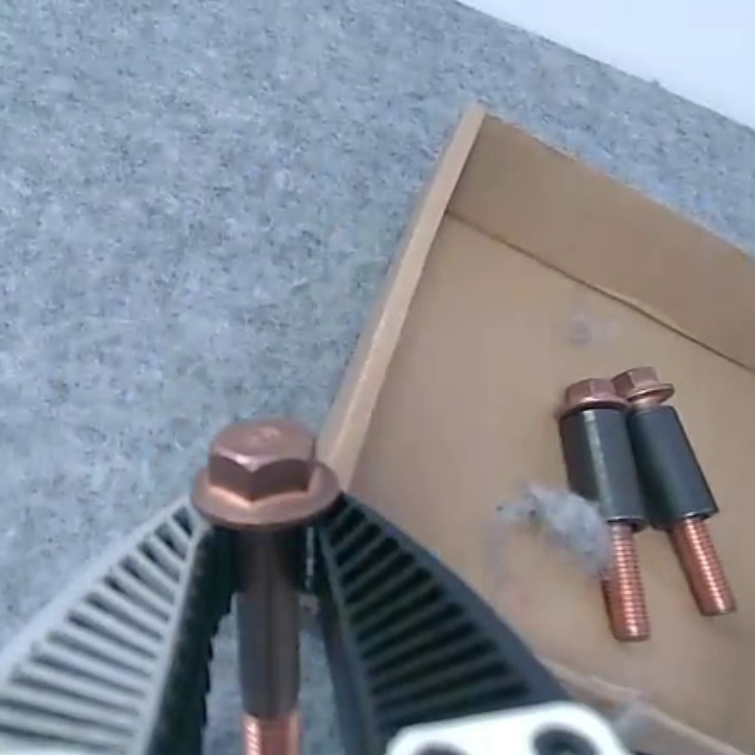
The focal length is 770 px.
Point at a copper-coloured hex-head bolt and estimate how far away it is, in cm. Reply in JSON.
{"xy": [685, 500], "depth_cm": 21.3}
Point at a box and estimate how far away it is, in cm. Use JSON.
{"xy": [538, 278], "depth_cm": 25.8}
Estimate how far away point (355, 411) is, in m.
0.159
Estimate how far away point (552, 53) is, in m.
0.339
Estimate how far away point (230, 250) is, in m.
0.231
